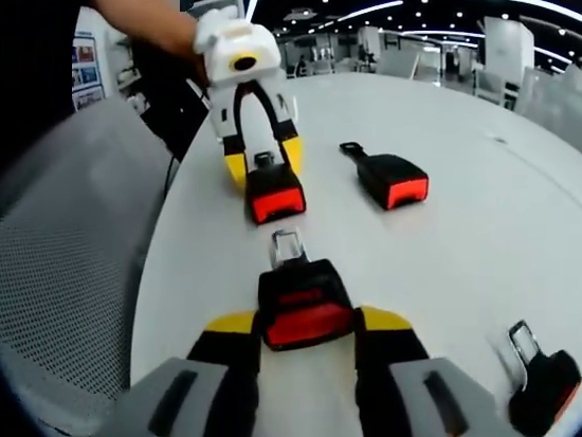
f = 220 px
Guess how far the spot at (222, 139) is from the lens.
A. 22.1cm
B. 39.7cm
A

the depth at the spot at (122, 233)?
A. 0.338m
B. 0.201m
B

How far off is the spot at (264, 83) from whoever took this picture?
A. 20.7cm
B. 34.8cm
A

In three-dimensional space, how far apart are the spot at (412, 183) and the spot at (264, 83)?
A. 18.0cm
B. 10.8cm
A

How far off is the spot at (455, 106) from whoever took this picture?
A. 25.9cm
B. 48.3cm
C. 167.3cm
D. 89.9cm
B

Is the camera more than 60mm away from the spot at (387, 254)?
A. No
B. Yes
B

